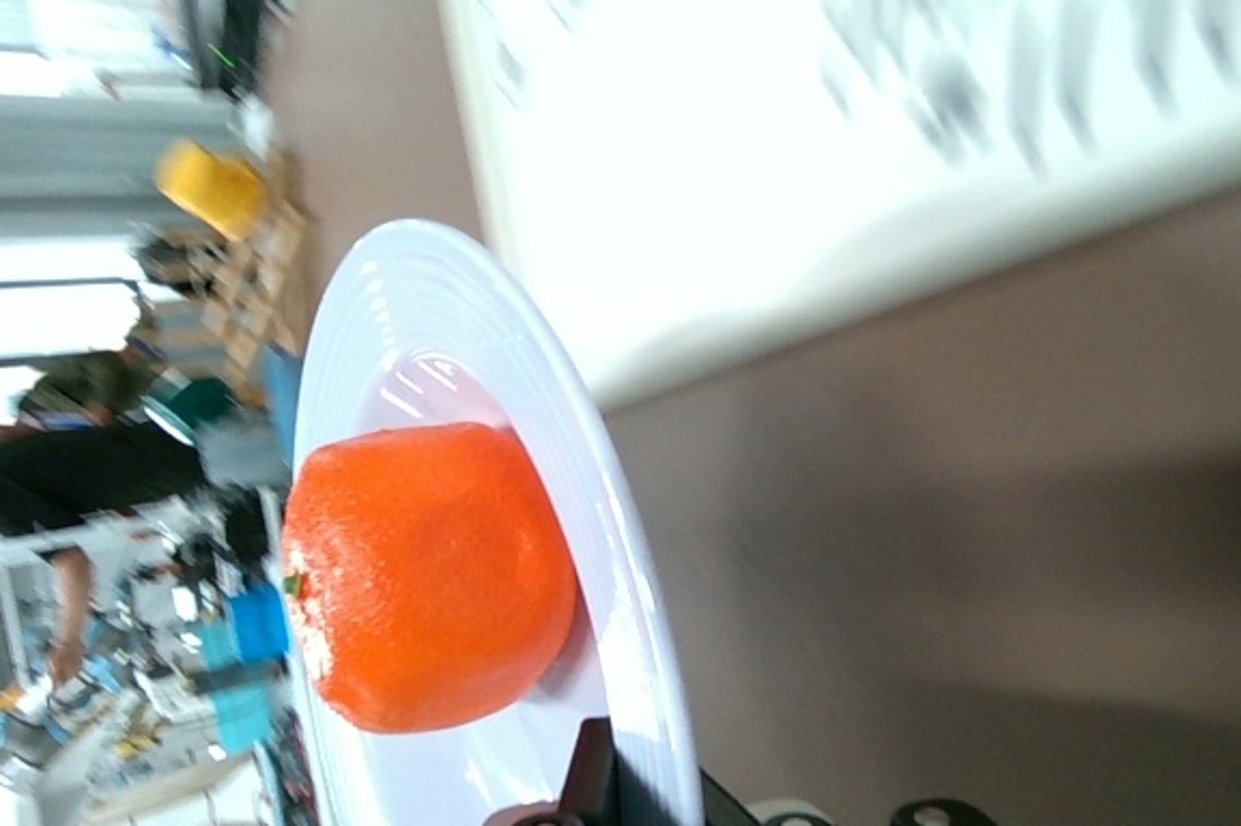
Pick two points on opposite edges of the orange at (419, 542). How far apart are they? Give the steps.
Physical span ≈ 6.8 cm
Endpoints: (391, 431), (464, 721)
Span in pixels = √((464 − 391)² + (721 − 431)²) = 299 px
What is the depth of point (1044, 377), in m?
0.194
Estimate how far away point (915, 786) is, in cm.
24.9
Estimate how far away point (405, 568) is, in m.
0.172
